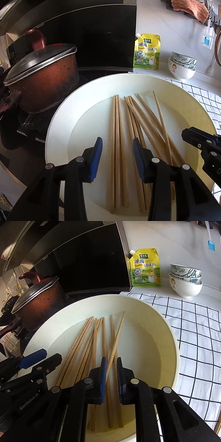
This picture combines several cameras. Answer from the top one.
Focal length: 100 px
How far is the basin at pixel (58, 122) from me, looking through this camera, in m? The camera is 0.155 meters from the basin at pixel (58, 122).
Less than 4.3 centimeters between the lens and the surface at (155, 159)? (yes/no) no
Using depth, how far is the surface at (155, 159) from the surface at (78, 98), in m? Roughly 0.175 meters.
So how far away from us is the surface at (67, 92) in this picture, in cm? About 19.7 centimeters from the camera.
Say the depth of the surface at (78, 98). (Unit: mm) About 202 millimeters.
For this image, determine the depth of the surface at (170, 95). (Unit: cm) 21.9 centimeters, roughly.
